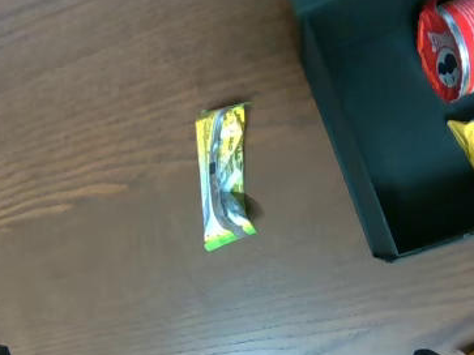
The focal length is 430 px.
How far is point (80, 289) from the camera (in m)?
0.410
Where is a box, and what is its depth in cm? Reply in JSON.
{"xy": [425, 204], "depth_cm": 33.7}
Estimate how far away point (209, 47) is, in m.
0.391
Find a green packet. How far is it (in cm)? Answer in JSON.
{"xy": [221, 123], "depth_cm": 35.1}
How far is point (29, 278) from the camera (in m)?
0.424
